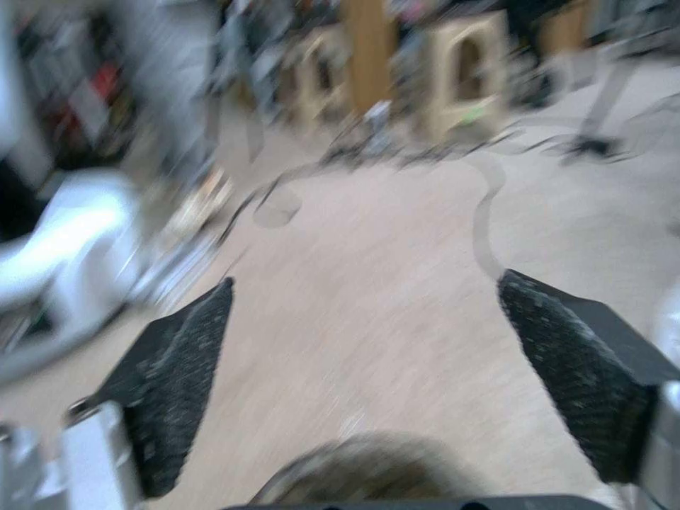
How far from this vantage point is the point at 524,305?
10.0 cm

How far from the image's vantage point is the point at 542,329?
0.094 m

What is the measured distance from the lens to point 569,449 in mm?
591
